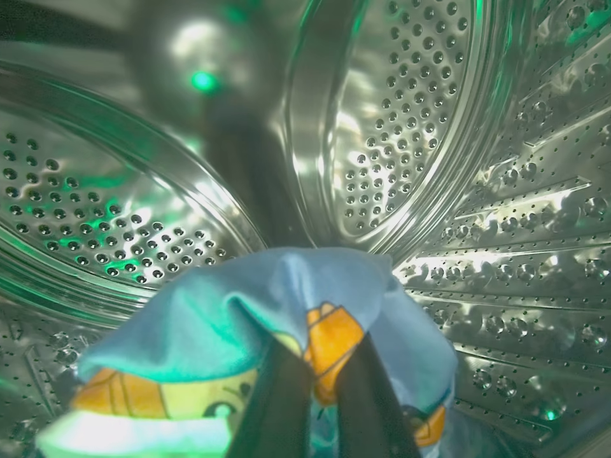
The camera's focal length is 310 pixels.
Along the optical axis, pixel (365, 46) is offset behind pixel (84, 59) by 3.3 centimeters.
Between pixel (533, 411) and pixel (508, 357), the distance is 3.8 centimeters.
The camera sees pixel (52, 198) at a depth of 28.9 centimeters.
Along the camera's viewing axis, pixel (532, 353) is 21.1 centimeters out.
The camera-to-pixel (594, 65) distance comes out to 19.3 centimeters.
